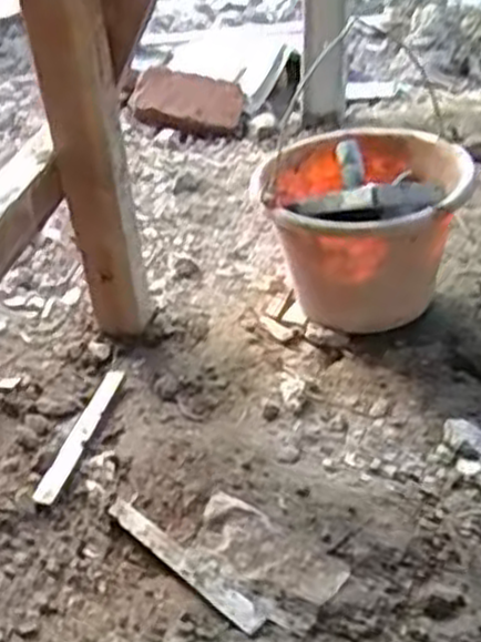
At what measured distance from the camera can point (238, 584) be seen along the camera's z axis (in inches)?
28.65

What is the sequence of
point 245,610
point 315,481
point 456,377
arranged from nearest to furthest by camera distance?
point 245,610 → point 315,481 → point 456,377

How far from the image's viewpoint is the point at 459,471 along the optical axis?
0.831 meters

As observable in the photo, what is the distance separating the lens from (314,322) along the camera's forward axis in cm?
101.9

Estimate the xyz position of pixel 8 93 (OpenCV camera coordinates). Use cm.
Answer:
(-41.9, -40.4, 159.4)

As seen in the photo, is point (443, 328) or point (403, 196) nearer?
point (403, 196)

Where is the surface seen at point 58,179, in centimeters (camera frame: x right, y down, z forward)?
(-18.3, -14.0, 87.5)

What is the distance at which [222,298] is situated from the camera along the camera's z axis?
1.080m

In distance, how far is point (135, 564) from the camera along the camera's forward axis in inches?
30.17

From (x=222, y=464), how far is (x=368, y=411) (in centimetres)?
17.4

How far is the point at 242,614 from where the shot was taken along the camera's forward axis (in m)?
0.702

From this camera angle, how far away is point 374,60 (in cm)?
194.1

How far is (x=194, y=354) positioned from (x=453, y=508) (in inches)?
13.94

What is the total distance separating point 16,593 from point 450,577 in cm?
38.7

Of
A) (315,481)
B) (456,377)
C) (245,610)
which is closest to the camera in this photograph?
(245,610)

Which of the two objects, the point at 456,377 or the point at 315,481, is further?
the point at 456,377

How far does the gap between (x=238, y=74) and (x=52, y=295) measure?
2.494ft

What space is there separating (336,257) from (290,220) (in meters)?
0.062

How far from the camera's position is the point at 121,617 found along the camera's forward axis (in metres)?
0.718

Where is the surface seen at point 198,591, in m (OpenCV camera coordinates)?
(-0.036, 0.236, 0.724)

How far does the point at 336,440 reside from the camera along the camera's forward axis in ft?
2.879

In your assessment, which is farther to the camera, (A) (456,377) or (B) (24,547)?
(A) (456,377)

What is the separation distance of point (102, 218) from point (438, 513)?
45.5 centimetres
